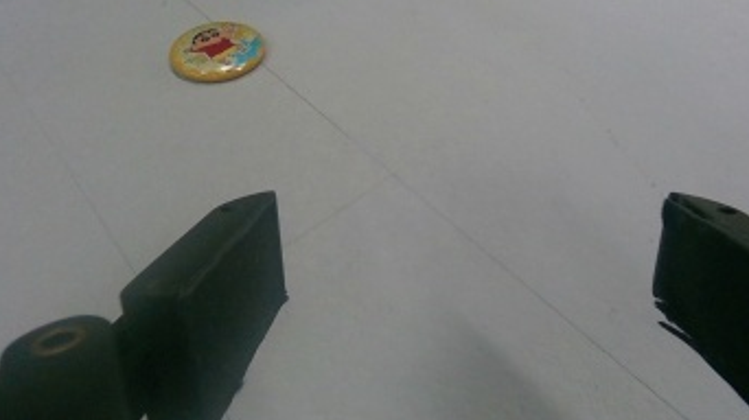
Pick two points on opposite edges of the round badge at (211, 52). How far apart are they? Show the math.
Physical span ≈ 4.3 cm
Endpoints: (169, 57), (263, 46)
Apparent span = √((263 − 169)² + (57 − 46)²) = 95 px
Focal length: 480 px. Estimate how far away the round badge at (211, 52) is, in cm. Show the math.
Depth = focal length × physical span / apparent span = 480 × 4.3 / 95 = 21.7 cm
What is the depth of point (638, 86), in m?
0.231
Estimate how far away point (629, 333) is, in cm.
15.2
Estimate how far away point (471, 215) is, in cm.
17.9
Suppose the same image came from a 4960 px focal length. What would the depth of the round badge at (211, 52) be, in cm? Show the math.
Depth = focal length × physical span / apparent span = 4960 × 4.3 / 95 = 224.5 cm
